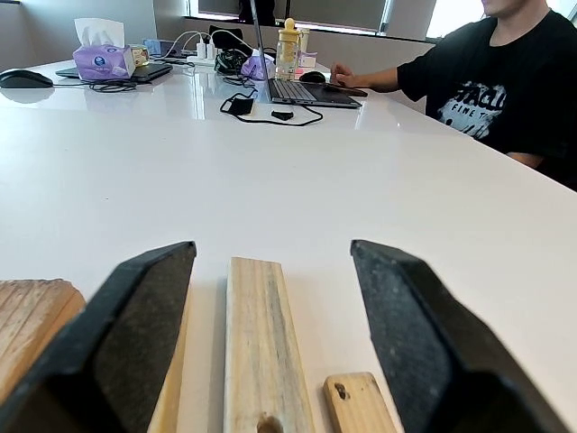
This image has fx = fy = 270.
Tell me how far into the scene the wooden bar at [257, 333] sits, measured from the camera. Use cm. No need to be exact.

approximately 13 cm

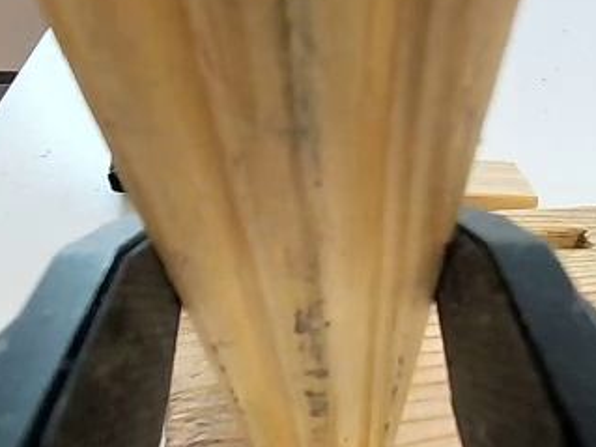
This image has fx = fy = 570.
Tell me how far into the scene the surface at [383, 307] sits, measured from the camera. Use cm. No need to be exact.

approximately 9 cm

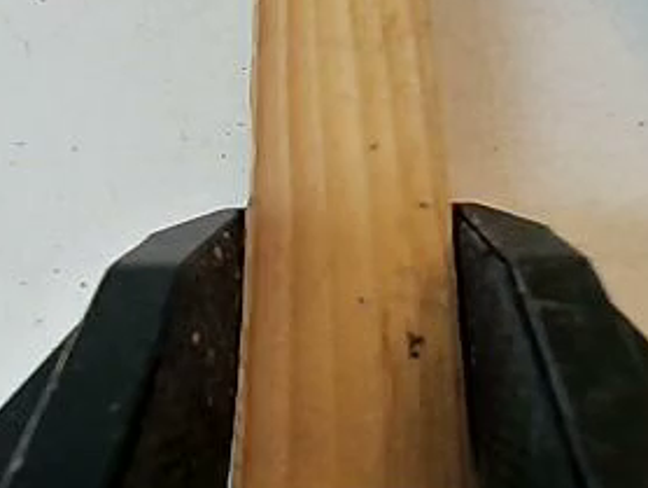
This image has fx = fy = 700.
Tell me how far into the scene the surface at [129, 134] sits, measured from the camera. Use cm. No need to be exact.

approximately 12 cm

